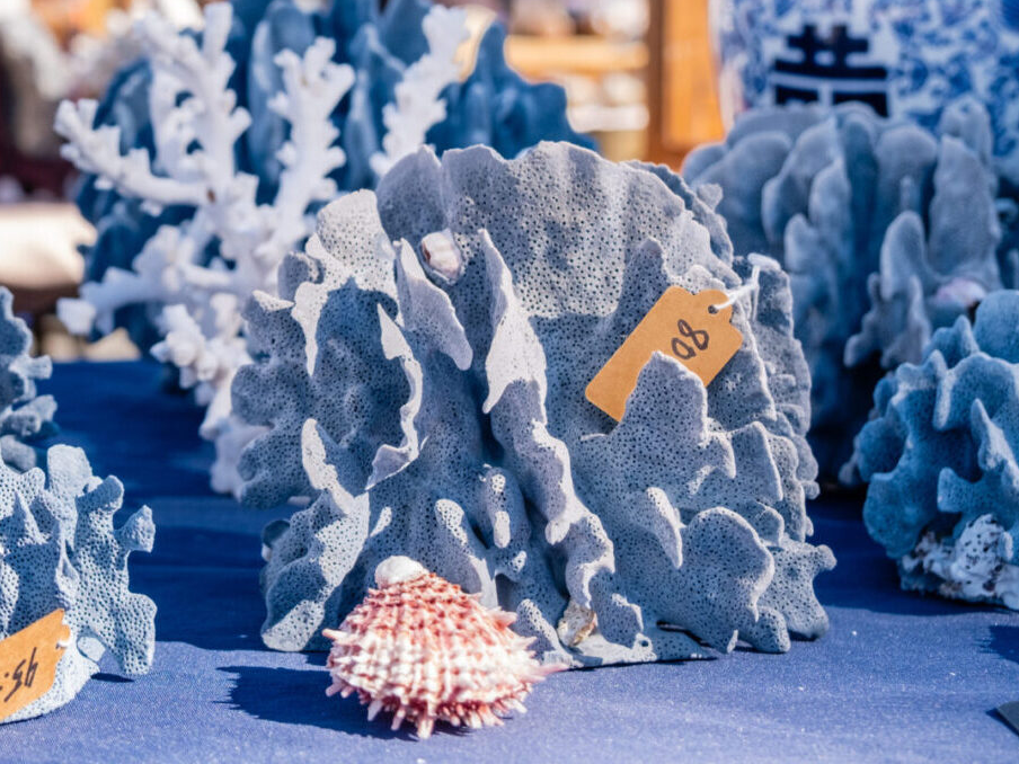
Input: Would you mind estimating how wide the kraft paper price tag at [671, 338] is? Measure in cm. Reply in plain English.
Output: About 3.2 cm.
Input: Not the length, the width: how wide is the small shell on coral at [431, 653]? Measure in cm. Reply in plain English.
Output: Maybe 7.2 cm.
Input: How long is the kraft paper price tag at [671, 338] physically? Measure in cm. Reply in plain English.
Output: It measures roughly 6.1 cm.
